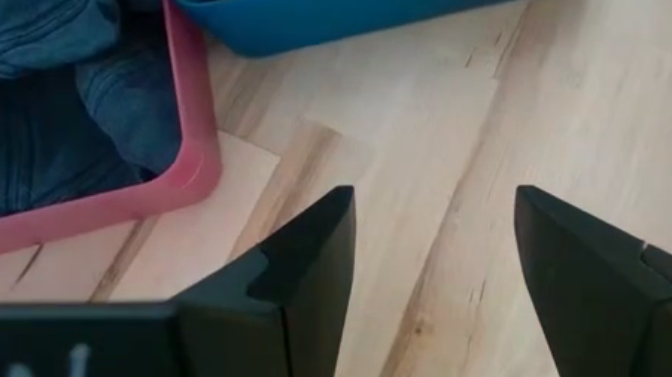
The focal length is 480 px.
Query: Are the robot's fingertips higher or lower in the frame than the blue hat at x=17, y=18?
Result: lower
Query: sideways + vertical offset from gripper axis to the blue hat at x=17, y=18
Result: 7.5 inches left / 1.0 inches up
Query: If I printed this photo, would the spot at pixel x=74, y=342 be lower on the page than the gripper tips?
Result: yes
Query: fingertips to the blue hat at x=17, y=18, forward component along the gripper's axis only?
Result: 5.3 inches
